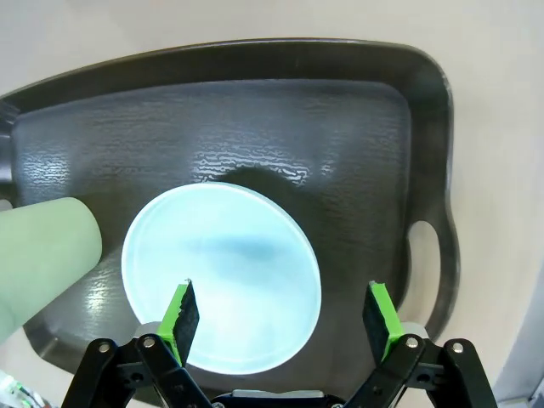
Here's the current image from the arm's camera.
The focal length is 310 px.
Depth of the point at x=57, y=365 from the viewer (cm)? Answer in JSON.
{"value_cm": 25.0}

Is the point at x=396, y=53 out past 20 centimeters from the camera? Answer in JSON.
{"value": false}

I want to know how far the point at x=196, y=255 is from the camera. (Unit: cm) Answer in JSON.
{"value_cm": 16.4}

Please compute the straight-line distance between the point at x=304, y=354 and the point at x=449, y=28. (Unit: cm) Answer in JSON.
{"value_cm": 25.9}

